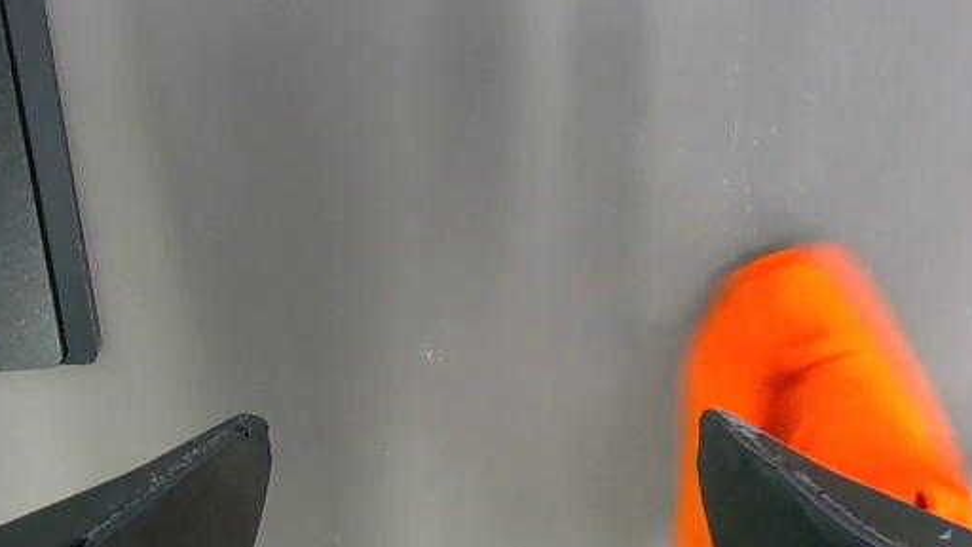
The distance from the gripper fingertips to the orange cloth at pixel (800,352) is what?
The orange cloth sits 152 mm from the gripper's fingertips.
